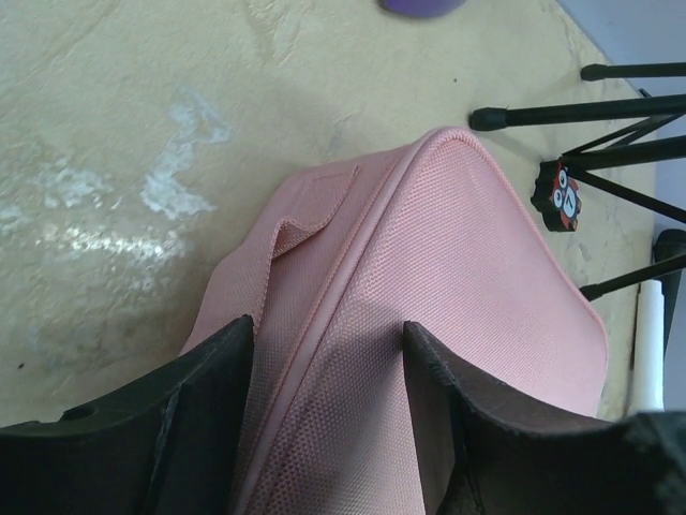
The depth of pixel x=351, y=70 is 9.9 inches.
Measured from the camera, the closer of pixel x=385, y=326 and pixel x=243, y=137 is pixel x=385, y=326.
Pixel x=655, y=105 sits 11.1 inches from the camera.
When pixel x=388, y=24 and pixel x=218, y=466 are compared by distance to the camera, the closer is pixel x=218, y=466.
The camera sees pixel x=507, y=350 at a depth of 7.4 inches.
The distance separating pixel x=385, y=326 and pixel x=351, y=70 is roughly 7.0 inches.
